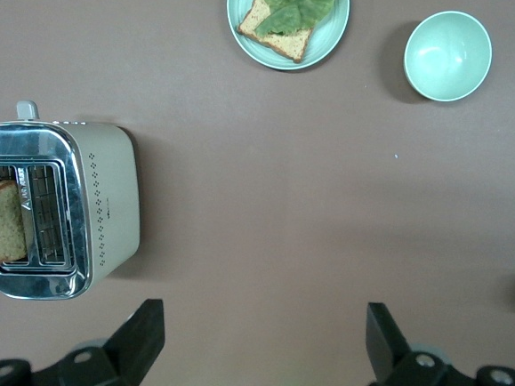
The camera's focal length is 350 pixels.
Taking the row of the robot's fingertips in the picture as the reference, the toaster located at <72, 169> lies above it.
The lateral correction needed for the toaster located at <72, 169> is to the left.
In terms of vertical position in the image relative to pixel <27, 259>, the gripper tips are further down.
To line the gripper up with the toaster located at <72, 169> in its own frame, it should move 27.5 cm left and 6.5 cm up.
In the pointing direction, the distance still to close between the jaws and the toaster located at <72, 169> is 29.4 cm.
